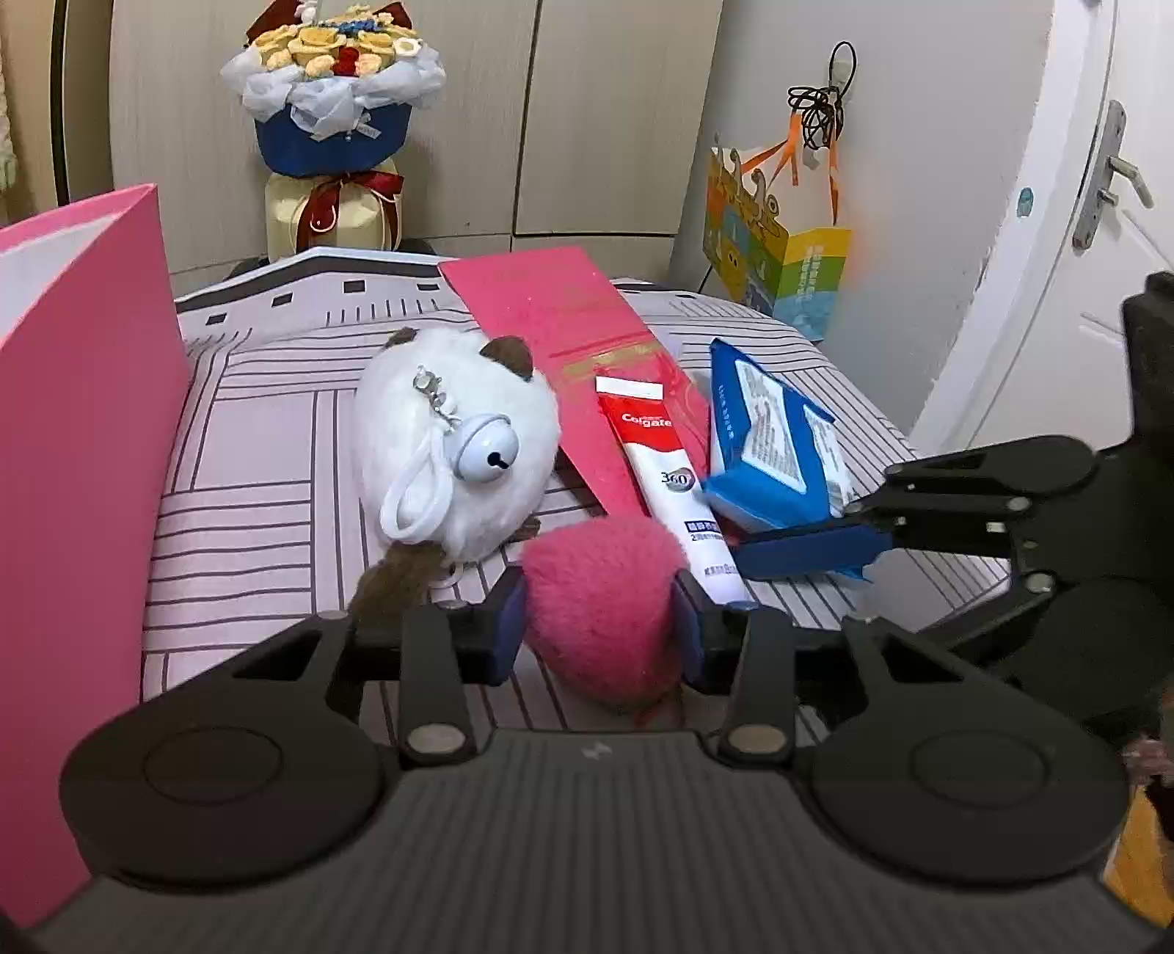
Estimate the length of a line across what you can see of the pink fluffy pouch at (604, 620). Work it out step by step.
Actual size ≈ 5.6 cm
Endpoints: (604, 517), (604, 704)
Size in the image = 704 − 517 = 187 px
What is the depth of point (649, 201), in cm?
97.6
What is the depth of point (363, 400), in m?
0.160
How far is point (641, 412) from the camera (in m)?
0.228
